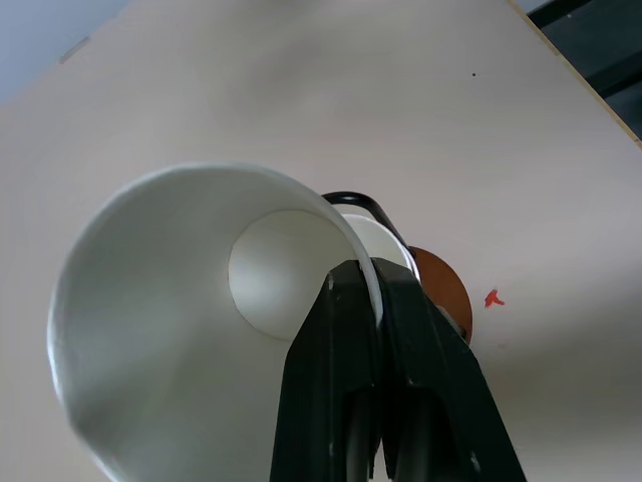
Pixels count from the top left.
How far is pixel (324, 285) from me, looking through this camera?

7.6 cm

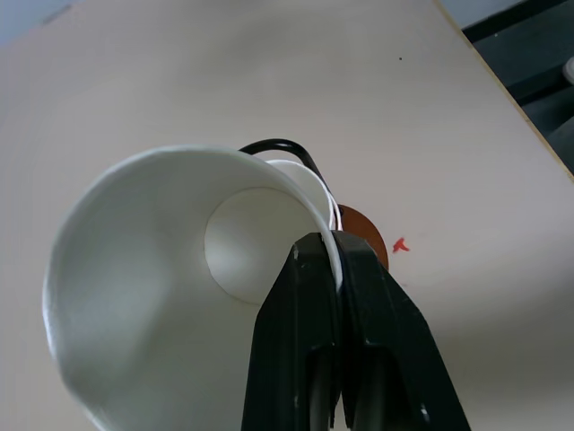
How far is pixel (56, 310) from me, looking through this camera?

7.7 cm

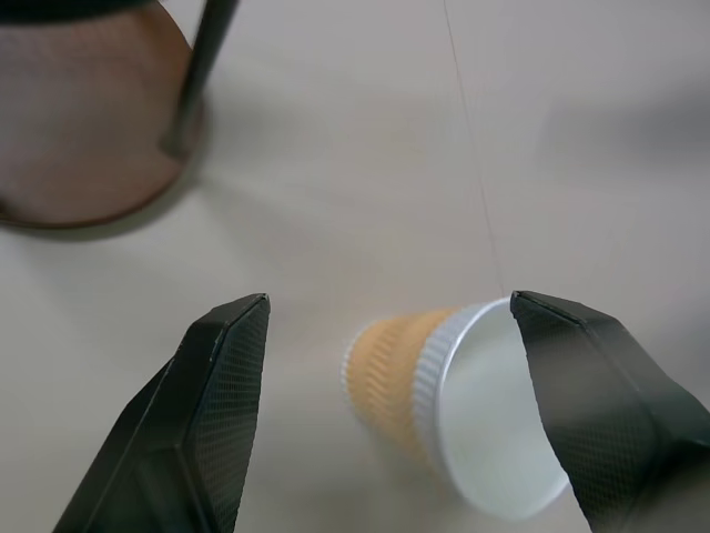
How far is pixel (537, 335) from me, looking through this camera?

9.1 cm

